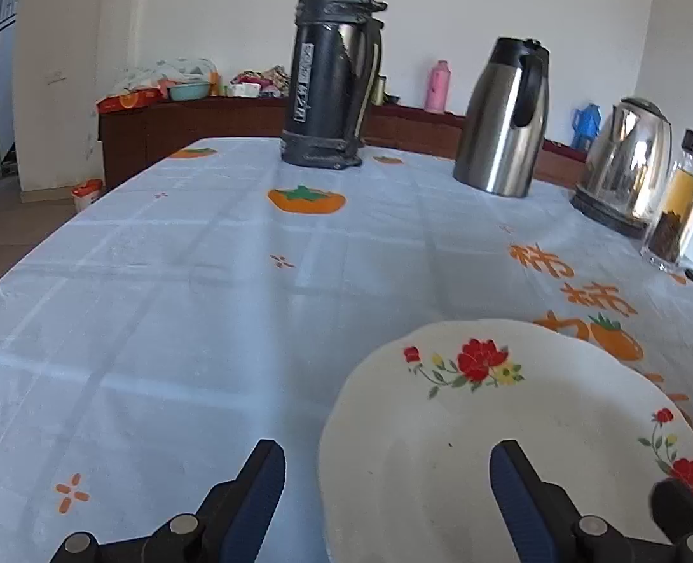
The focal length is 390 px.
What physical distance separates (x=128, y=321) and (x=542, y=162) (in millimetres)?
2388

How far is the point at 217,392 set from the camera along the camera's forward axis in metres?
0.185

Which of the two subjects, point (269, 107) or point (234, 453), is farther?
point (269, 107)

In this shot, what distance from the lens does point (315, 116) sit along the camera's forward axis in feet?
1.745

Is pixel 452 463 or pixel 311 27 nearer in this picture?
pixel 452 463

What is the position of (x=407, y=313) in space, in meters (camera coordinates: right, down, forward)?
(0.041, 0.021, 0.261)

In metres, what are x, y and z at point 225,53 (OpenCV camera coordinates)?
(-0.861, -1.607, 2.302)

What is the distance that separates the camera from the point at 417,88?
2312 millimetres

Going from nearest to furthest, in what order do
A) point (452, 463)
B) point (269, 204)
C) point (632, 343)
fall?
1. point (452, 463)
2. point (632, 343)
3. point (269, 204)

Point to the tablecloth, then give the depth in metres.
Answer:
(140, 301), 0.248 metres

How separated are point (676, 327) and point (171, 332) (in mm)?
452

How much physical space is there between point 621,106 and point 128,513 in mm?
786

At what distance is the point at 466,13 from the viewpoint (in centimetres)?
201.6

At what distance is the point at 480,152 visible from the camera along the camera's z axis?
1.826 ft

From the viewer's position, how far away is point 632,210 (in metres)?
0.534

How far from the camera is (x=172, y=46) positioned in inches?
89.28

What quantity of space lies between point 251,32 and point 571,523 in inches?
113.60

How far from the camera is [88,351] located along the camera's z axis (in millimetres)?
201
